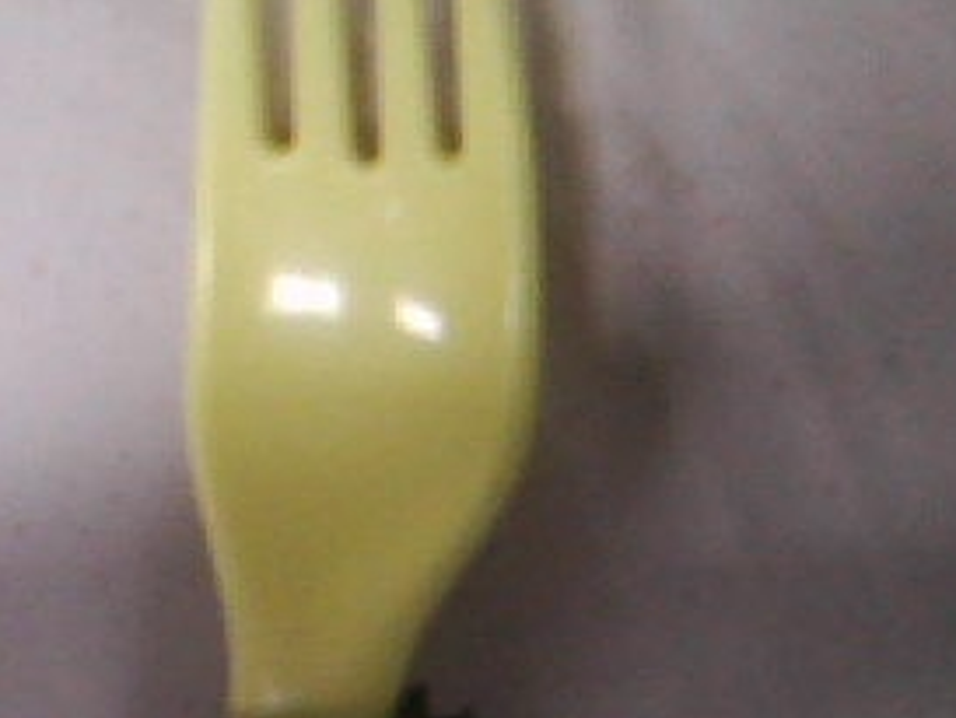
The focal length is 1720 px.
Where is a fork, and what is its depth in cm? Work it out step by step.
Pixel: (362, 355)
Edges: (207, 524), (487, 526)
Apparent size = √((487 - 207)² + (526 - 524)²) = 280 px
Real size ≈ 1.8 cm
Depth = focal length × real size / apparent size = 1720 × 1.8 / 280 = 11.1 cm
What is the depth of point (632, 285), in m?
0.121
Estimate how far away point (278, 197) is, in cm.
11.1
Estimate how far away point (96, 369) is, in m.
0.128
